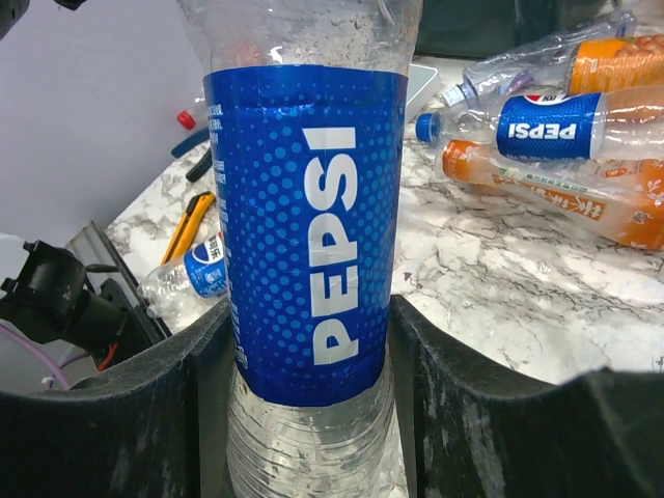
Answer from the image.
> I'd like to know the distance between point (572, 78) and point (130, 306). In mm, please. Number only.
553
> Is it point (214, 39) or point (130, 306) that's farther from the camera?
point (130, 306)
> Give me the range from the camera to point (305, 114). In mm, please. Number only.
80
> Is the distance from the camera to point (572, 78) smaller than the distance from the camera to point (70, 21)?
Yes
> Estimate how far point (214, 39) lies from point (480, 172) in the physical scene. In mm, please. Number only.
285
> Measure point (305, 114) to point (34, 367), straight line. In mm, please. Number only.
658
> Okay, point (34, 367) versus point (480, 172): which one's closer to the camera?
point (480, 172)
